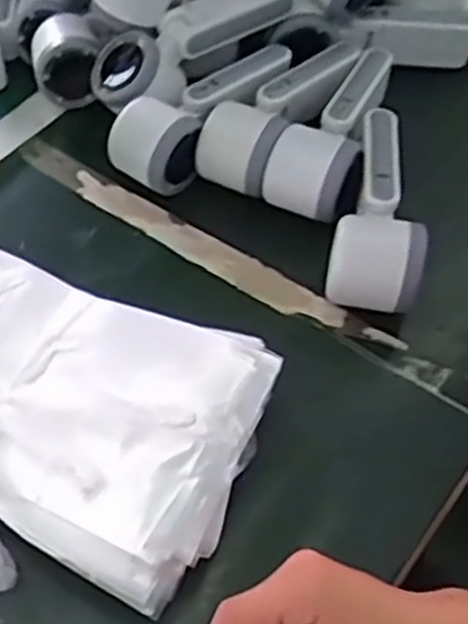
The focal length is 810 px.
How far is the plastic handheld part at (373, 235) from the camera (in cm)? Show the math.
Edge pixels: (393, 111), (347, 307)
Physical size ~ 13.8 cm
Size in pixels = sqrt((393 - 347)**2 + (307 - 111)**2) = 201 px
Depth = focal length * physical size / size in pixels = 810 * 13.8 / 201 = 55.6 cm
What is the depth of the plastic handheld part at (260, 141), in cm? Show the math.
Edge pixels: (335, 45), (232, 190)
Physical size ~ 13.4 cm
Size in pixels = sqrt((335 - 232)**2 + (190 - 45)**2) = 178 px
Depth = focal length * physical size / size in pixels = 810 * 13.4 / 178 = 61.0 cm
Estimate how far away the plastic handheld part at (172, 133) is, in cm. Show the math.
Edge pixels: (274, 45), (151, 191)
Physical size ~ 14.5 cm
Size in pixels = sqrt((274 - 151)**2 + (191 - 45)**2) = 191 px
Depth = focal length * physical size / size in pixels = 810 * 14.5 / 191 = 61.5 cm
